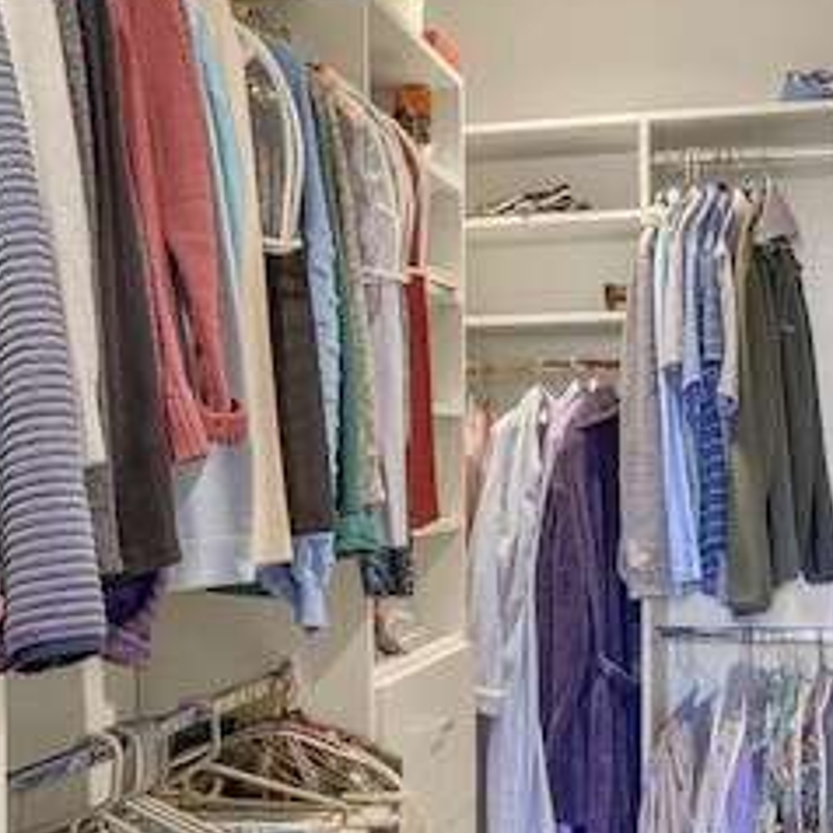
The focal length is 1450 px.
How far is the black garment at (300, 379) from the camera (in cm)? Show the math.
Endpoints: (282, 253), (315, 538)
Real span: about 34.5 cm
Apparent span = sqrt((315 - 282)^2 + (538 - 253)^2) = 287 px
Depth = focal length * real span / apparent span = 1450 * 34.5 / 287 = 174.3 cm
